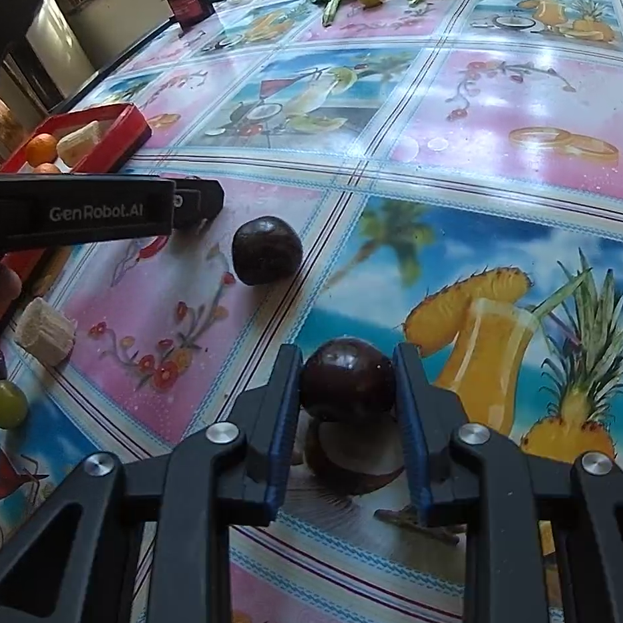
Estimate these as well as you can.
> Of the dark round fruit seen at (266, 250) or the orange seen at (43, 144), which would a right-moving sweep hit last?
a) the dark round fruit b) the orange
a) the dark round fruit
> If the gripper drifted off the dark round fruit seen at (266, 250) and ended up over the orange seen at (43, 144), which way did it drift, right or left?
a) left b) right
a) left
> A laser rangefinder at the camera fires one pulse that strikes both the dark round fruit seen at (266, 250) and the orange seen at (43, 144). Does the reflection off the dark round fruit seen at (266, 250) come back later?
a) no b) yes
a) no
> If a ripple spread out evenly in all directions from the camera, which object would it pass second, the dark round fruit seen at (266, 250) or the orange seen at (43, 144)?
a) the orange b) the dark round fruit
a) the orange
